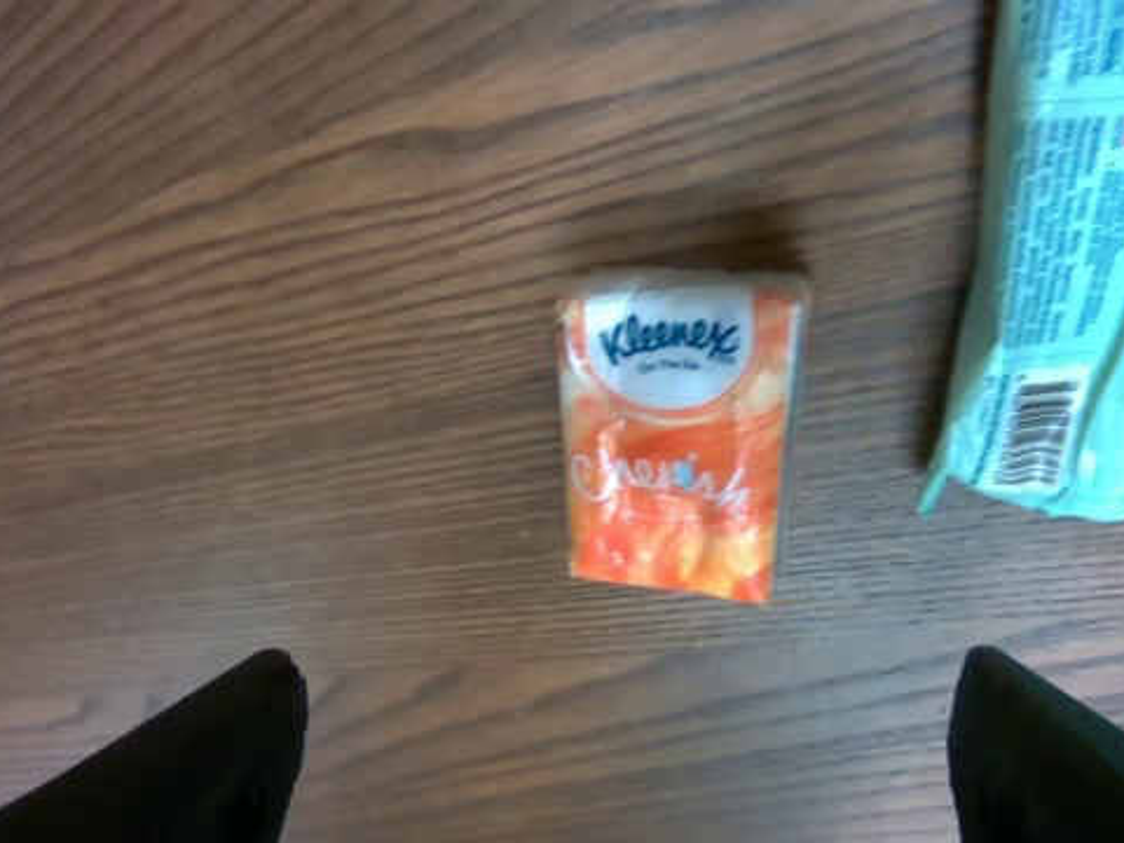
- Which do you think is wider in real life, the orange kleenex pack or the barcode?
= orange kleenex pack
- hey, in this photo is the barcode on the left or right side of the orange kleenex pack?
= right
